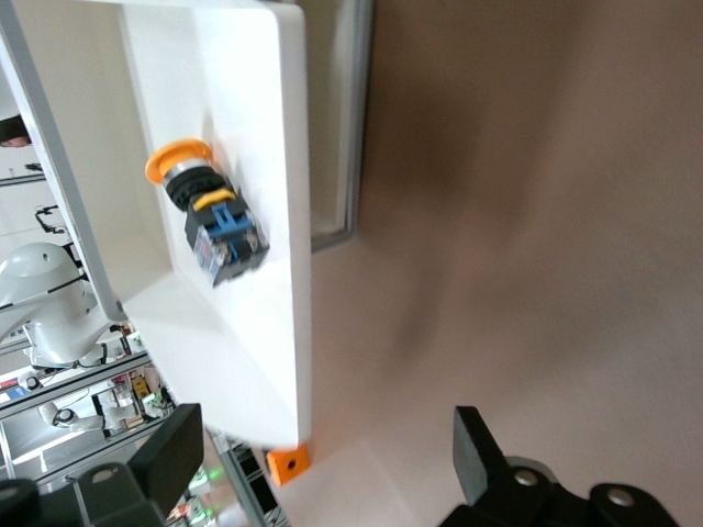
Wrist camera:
A gripper closing on the button at pixel <209, 214> needs an opening of about 3.5 cm.
In this photo, of the orange block at pixel <288, 463> and the button at pixel <209, 214>, the one closer to the camera is the button.
Judging from the image, the button at pixel <209, 214> is about 9.8 cm long.
